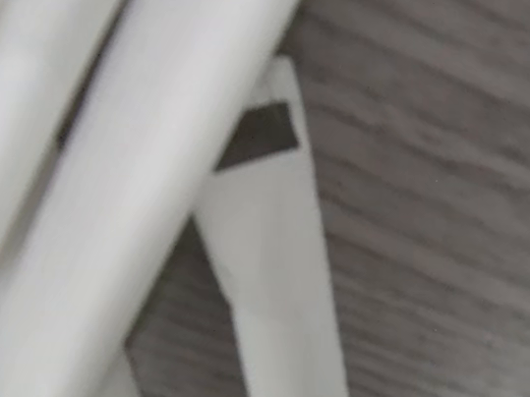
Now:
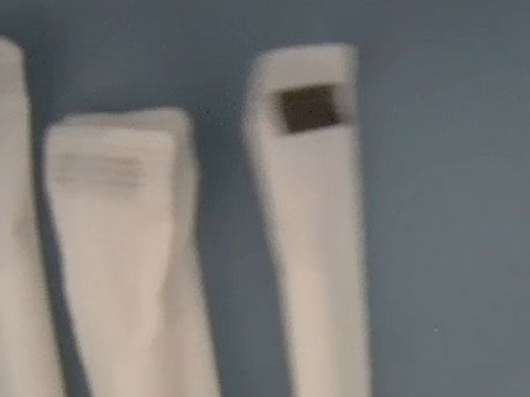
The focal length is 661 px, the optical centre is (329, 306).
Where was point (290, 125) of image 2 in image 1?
moved
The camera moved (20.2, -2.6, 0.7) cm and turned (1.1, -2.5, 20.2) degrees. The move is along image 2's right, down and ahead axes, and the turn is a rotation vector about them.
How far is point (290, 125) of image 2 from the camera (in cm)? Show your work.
Match in image 1: it moved, so can't triangulate
Depth by eye: about 7.3 cm
